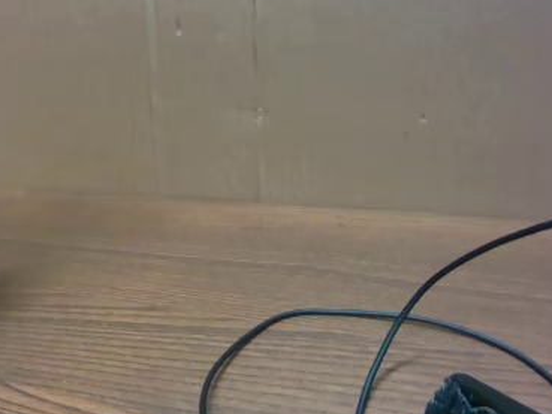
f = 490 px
**Question:** What depth does the camera see point [311, 235] at? In millimeters, please.
**Answer:** ~564 millimeters.

**Question:** What's the depth of point [86, 184] in this frame? In millimeters, please.
**Answer:** ~703 millimeters.

**Question:** How far from point [311, 235] is point [439, 118]? In millimeters, please.
**Answer:** ~191 millimeters.

**Question:** What's the distance to point [439, 118] from the camera position? In millimeters, please.
**Answer:** ~574 millimeters.

**Question:** how far away is point [124, 109] from the camera in this shot
In millimeters, please.
**Answer:** ~648 millimeters.

**Question:** Point [124, 109] and point [464, 73]: distance? In millimeters, please.
**Answer:** ~416 millimeters.

